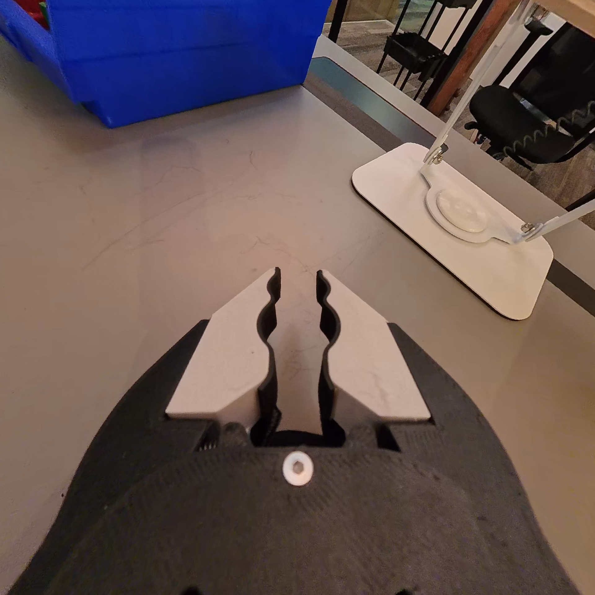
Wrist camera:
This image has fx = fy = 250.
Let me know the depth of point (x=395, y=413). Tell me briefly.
Around 6.4 cm.
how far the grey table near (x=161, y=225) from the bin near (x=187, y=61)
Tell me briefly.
It's about 15.8 cm.
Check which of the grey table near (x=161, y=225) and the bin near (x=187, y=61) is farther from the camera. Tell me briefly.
The bin sits farther back.
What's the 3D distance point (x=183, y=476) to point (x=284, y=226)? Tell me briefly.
About 19.7 cm apart.
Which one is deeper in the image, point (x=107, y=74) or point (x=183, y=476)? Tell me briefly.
Point (x=107, y=74) is farther.
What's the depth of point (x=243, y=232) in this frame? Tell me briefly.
I'd say 20.6 cm.
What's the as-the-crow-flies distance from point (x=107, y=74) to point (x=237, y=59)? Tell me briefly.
Estimated: 12.7 cm.
